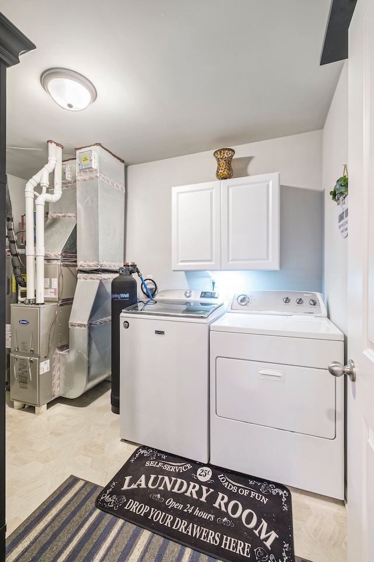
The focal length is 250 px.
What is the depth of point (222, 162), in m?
2.322
